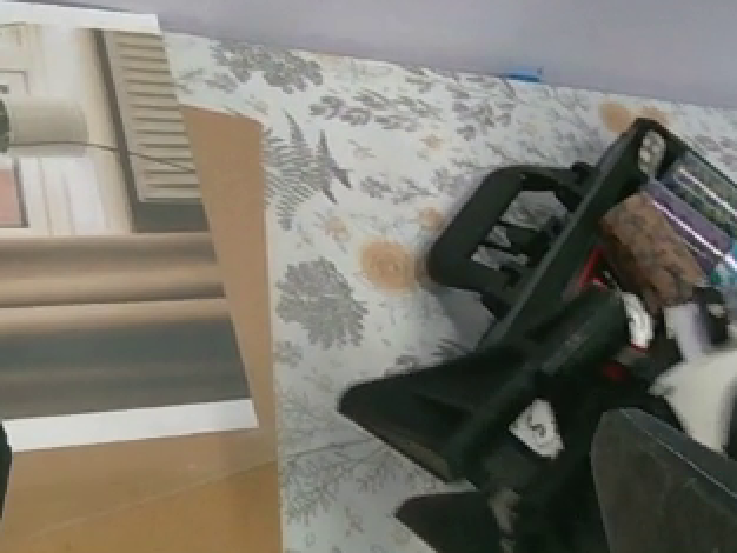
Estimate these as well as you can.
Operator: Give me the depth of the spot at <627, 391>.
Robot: 417 millimeters
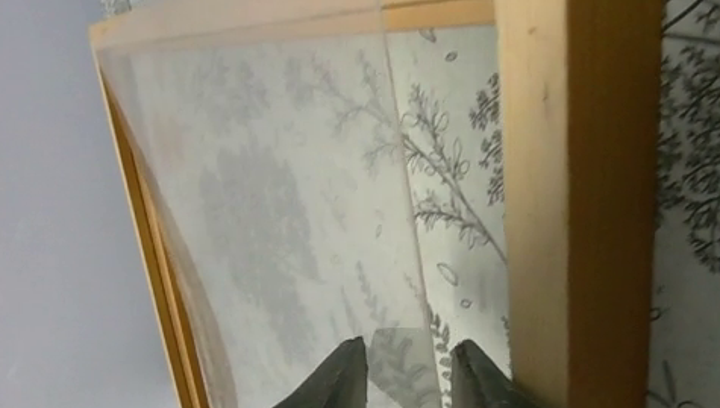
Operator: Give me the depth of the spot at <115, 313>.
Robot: 616 millimeters
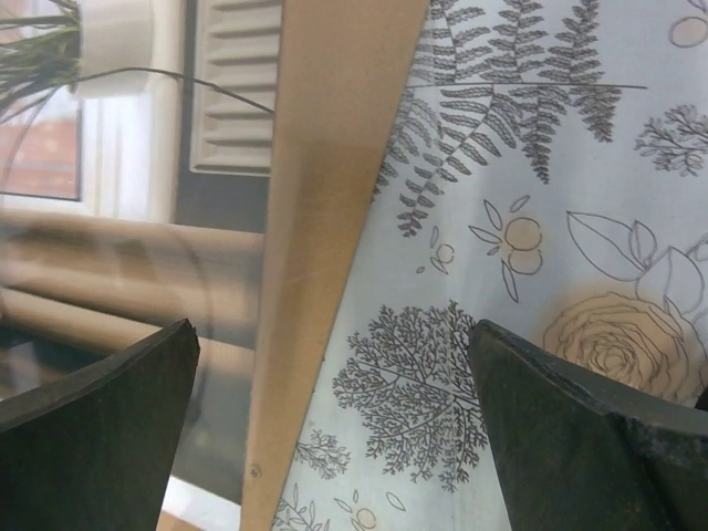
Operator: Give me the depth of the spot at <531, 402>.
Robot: 103 millimeters
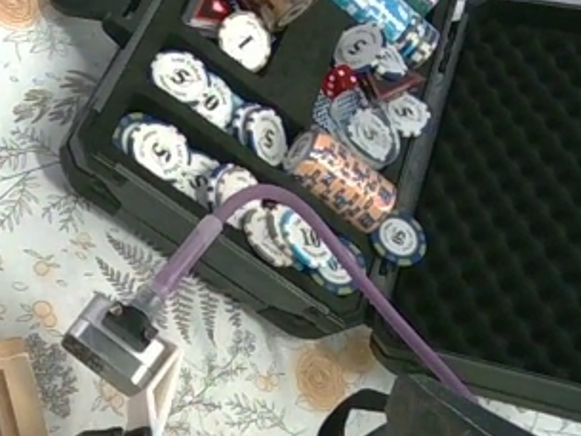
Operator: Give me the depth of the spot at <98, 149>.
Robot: 447 millimeters
